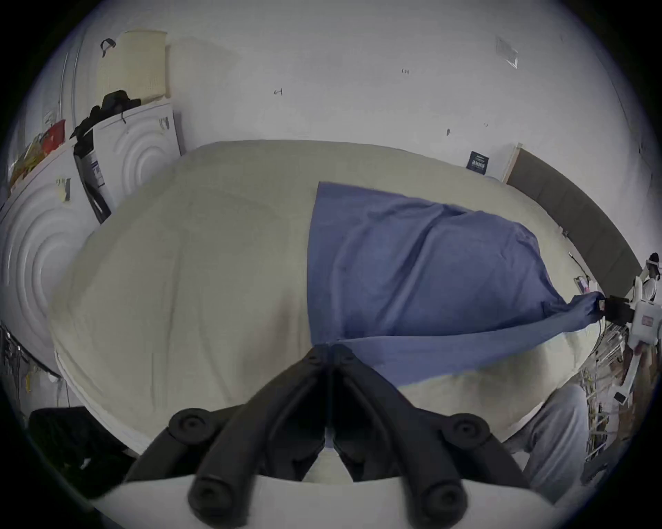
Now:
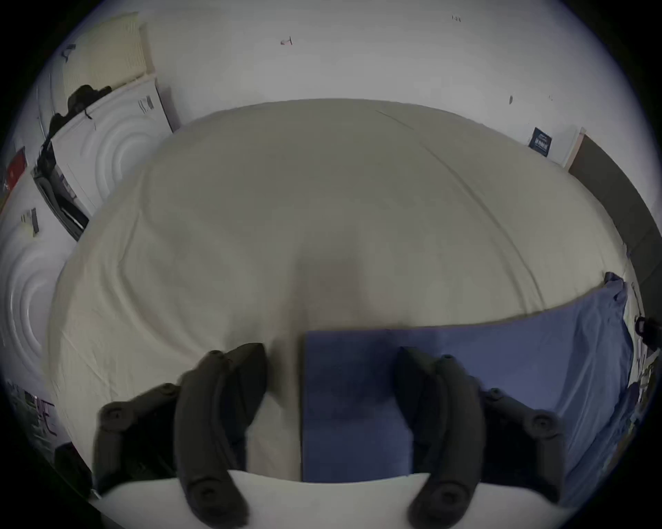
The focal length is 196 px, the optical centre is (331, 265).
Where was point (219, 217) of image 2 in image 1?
[254, 200]
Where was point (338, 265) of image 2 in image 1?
[311, 214]
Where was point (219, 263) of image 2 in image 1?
[259, 214]
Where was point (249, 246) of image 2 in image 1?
[273, 209]
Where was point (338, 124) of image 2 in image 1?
[311, 161]
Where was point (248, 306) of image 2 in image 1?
[275, 225]
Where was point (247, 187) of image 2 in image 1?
[265, 189]
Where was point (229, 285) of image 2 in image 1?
[266, 220]
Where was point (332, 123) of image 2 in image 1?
[308, 160]
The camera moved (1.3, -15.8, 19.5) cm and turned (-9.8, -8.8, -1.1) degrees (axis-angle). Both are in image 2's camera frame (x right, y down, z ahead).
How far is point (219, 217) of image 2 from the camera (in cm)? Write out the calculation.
In image 1: (254, 200)
Lens distortion: too large to triangulate
Estimated depth: about 17.9 cm
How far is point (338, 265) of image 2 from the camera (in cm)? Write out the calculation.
In image 1: (311, 214)
Lens distortion: small
With the camera's turn undone = (311, 214) rotated by (9.8, 8.8, 1.1) degrees = (342, 176)
Disparity in y = 176 - 265 = -89 px
Pixels from centre = 176 - 265 = -89 px
Depth = (focal length * move down - pixels from centre * move ahead) / disparity = (196 * (-15.8) - (-89) * 19.5) / (-89) = (-3096.8 - (-1735.5)) / (-89) = -1361.3 / (-89) = 15.3 cm
